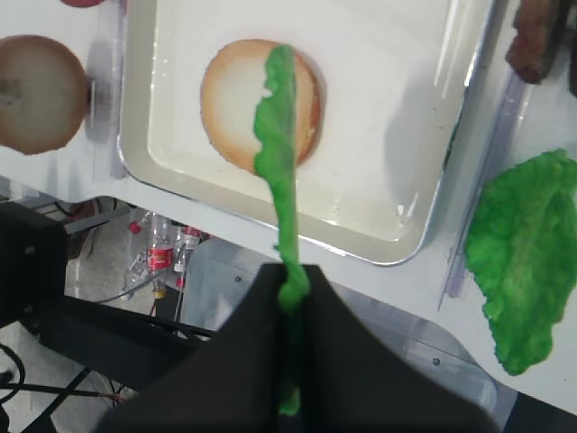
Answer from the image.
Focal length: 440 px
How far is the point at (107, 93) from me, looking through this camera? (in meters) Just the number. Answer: 0.384
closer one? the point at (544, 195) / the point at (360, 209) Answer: point at (544, 195)
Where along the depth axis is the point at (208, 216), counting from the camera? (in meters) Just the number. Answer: 0.380
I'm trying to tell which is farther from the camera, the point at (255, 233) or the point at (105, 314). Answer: point at (105, 314)
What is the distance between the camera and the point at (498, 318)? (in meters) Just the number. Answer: 0.238
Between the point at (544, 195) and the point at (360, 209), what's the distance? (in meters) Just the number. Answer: 0.128
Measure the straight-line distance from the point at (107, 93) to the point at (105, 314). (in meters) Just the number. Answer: 0.247
